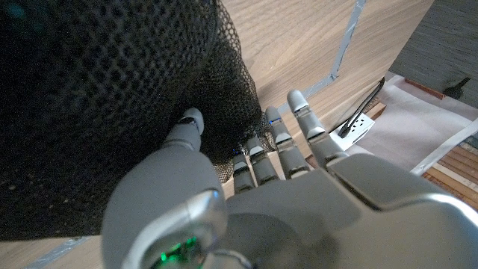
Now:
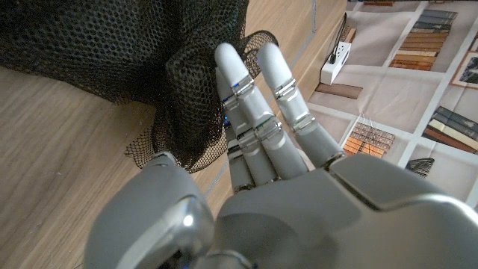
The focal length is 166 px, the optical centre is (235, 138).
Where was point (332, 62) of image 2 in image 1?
[342, 135]
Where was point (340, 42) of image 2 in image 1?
[362, 114]
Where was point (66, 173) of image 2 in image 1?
out of view
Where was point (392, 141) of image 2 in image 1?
out of view
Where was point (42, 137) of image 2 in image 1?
out of view
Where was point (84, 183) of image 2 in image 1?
out of view
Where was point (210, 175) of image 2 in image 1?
out of view
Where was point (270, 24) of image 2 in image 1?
out of view
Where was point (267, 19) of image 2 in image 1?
out of view
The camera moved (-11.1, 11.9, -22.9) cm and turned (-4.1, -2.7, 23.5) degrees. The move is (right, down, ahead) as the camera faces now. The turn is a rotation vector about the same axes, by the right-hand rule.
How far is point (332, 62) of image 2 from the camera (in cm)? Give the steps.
Same point in image 1: (342, 135)
Lens distortion: small, but non-square pixels can throw off triangulation
Estimated depth ≈ 63.9 cm
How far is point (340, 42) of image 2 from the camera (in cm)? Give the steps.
Same point in image 1: (362, 114)
Lens distortion: small, but non-square pixels can throw off triangulation
Estimated depth ≈ 65.0 cm
